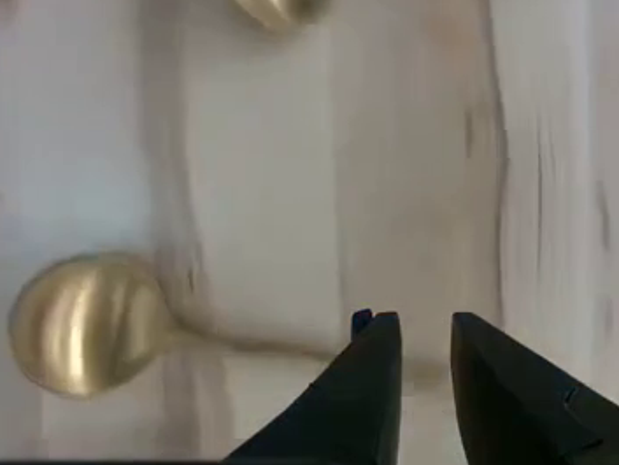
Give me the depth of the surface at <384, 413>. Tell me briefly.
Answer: Close to 0.067 m.
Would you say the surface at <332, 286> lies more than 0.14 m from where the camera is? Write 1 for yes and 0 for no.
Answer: 1
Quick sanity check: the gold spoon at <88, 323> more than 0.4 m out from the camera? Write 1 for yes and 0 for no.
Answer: 0
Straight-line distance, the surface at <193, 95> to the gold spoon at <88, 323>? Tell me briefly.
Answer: Best guess: 0.074 m.
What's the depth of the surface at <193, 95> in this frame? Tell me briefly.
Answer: Estimated at 0.178 m.
